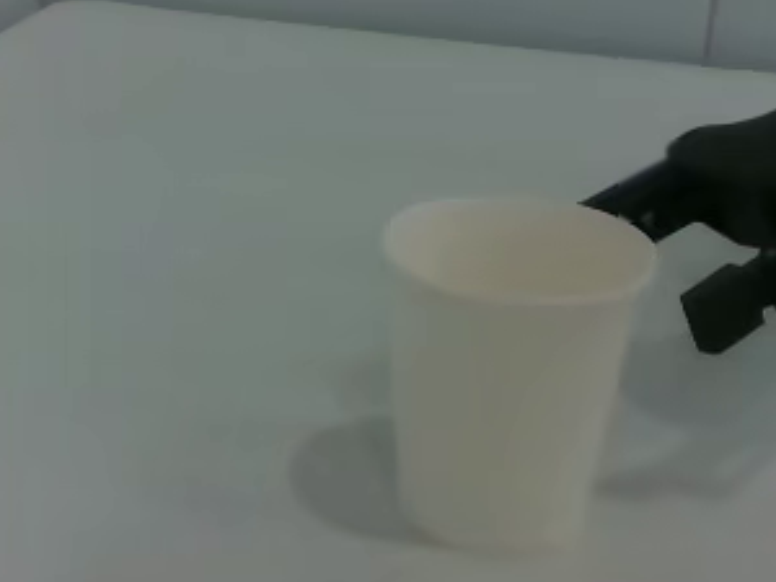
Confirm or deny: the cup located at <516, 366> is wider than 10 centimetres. No
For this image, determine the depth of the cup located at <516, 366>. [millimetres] Approx. 389 millimetres
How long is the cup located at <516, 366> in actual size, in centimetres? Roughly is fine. Approx. 10 centimetres
